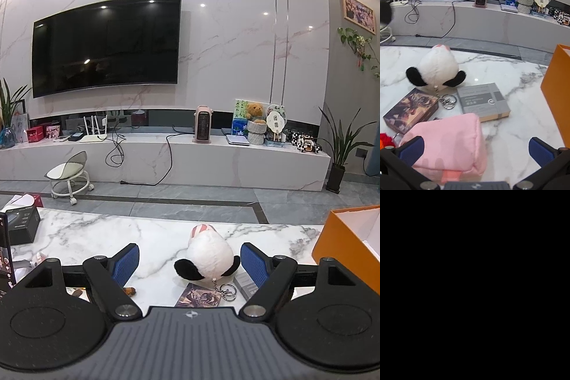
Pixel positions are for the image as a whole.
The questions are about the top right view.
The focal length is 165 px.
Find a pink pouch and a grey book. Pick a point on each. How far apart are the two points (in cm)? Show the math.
Pink pouch: pixel (452, 142), depth ≈ 19.2 cm
Grey book: pixel (483, 102), depth ≈ 29.6 cm
Offset in the image plane ≈ 6.3 cm
Depth offset = 29.6 - 19.2 = 10.4 cm
Distance = √(offset in the image plane² + depth offset²) = √(6.3² + 10.4²) = 12.2 cm
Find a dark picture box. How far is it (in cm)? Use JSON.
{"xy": [412, 109], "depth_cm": 25.7}
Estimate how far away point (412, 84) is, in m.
0.303
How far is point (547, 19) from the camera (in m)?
1.265
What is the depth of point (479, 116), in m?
0.273
